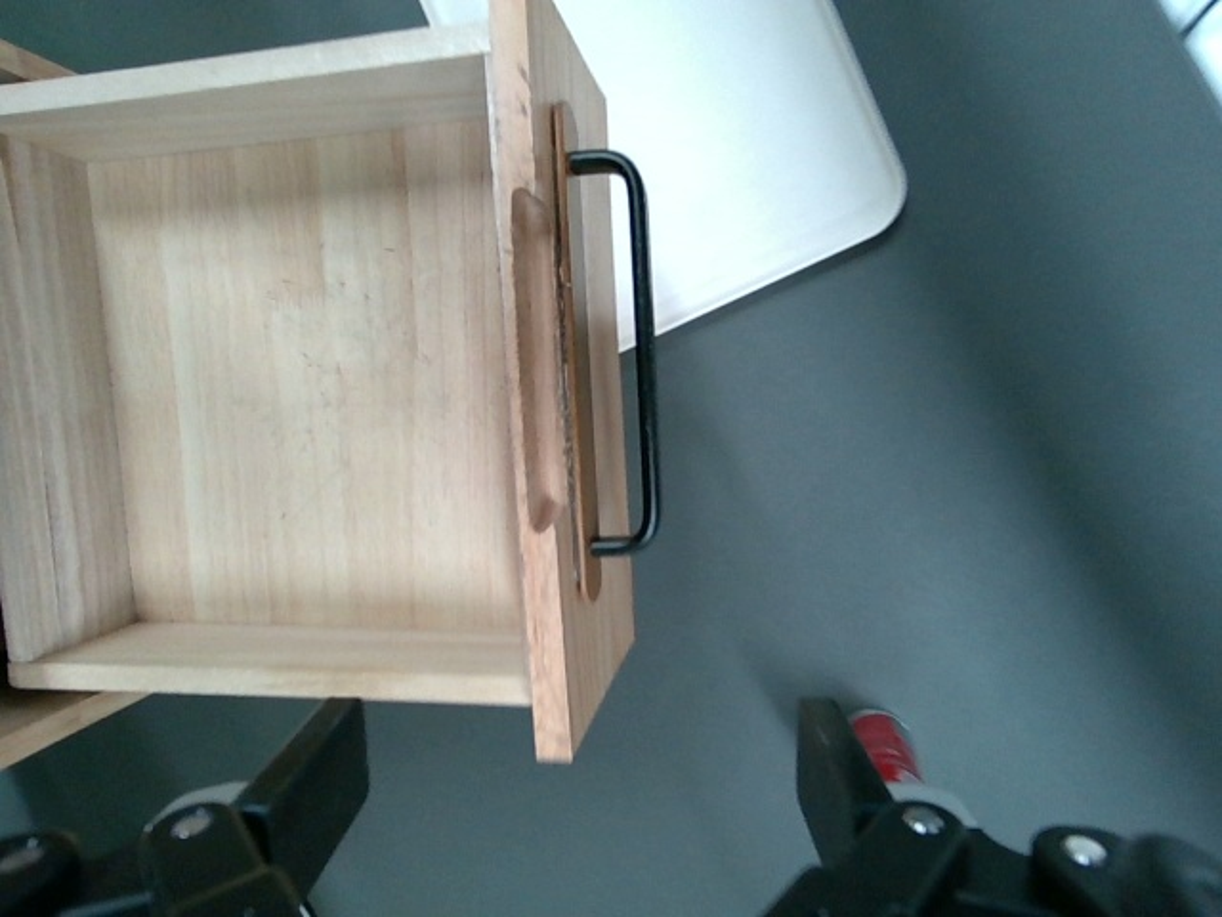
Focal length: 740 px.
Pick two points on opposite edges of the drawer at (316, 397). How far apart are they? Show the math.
Actual span ≈ 28.7 cm
Edge pixels: (316, 44), (316, 696)
Span in pixels = 696 - 44 = 652 px
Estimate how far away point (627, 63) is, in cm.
54.2
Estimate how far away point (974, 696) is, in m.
0.540
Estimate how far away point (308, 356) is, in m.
0.397
